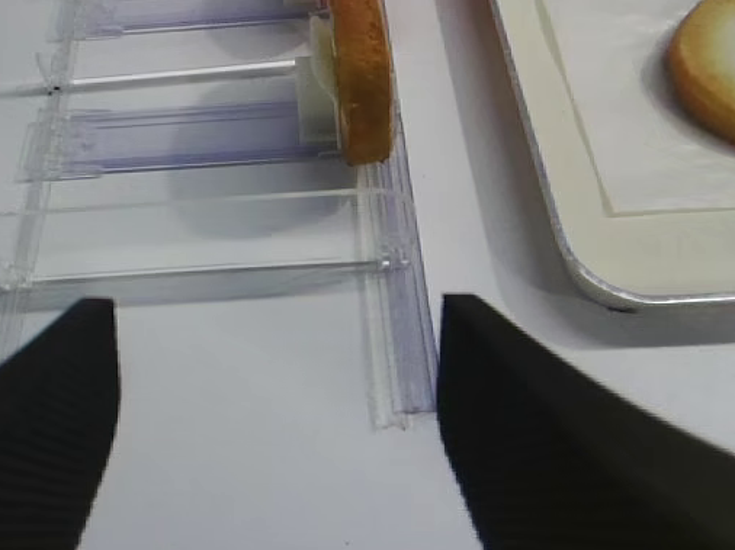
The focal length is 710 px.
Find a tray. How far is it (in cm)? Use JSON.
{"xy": [660, 259], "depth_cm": 31.7}
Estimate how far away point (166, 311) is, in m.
0.327
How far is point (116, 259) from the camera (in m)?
0.343
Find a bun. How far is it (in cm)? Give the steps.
Location: (363, 55)
Opposite edges: (334, 51), (386, 44)
Apparent size = √((386 − 334)² + (51 − 44)²) = 52 px
Physical size ≈ 2.0 cm
Distance from the camera = focal length × physical size ÷ apparent size = 710 × 2.0 ÷ 52 = 27.3 cm
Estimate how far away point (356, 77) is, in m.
0.270
